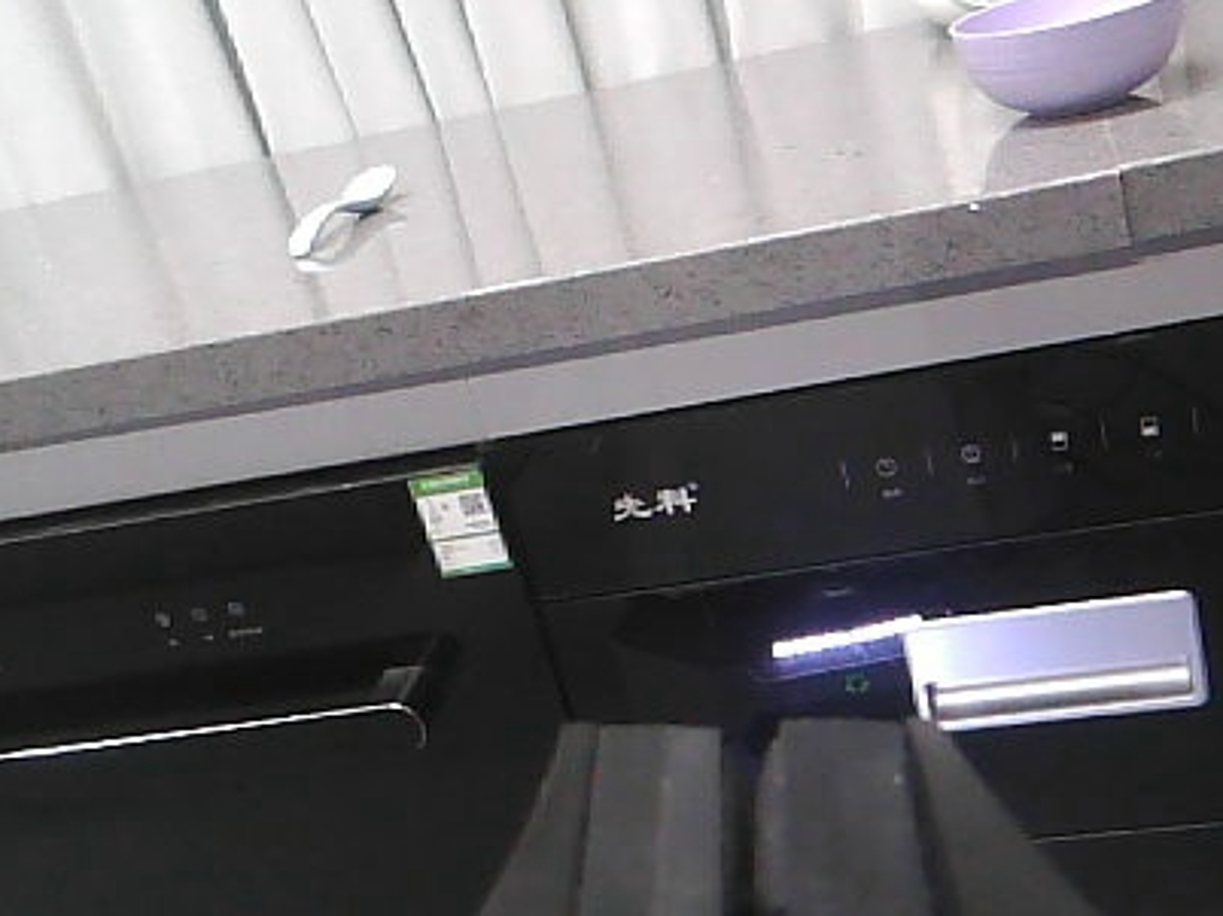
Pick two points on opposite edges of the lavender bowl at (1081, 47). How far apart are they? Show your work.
Physical span ≈ 11.3 cm
Edges: (972, 73), (1179, 25)
Span in pixels = √((1179 - 972)² + (73 - 25)²) = 212 px
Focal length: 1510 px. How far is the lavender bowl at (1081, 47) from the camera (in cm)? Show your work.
Depth = focal length · physical span / span in pixels = 1510 · 11.3 / 212 = 80.5 cm
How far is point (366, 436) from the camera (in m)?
0.865
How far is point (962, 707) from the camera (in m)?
0.886
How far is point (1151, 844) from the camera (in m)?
0.906
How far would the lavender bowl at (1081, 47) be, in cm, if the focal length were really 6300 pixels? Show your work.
Depth = focal length · physical span / span in pixels = 6300 · 11.3 / 212 = 335.8 cm
